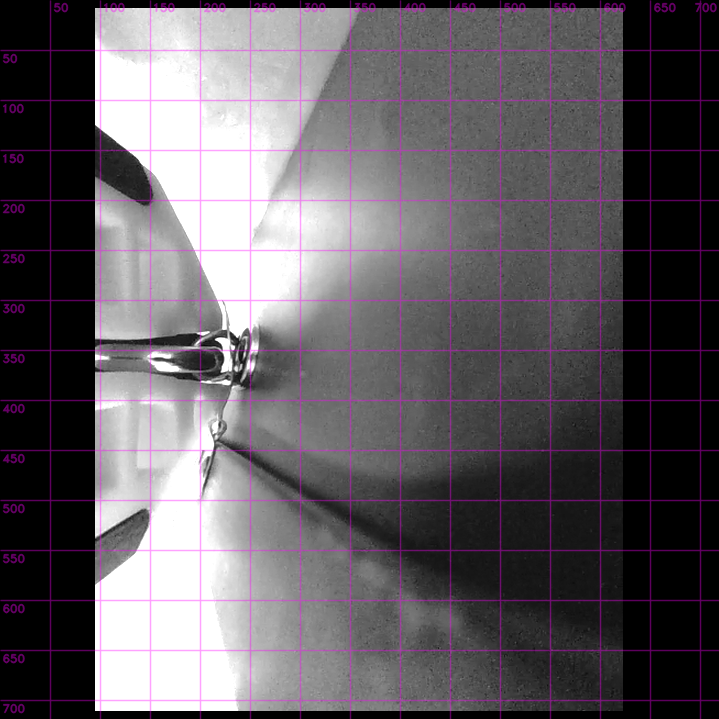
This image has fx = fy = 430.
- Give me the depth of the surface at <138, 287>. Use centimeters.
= 6
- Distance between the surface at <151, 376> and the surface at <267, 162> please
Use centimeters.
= 5
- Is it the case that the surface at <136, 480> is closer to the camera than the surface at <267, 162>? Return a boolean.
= True
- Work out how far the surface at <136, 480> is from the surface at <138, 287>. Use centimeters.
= 3
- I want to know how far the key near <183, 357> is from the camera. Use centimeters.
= 7
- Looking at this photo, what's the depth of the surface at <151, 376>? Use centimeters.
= 6
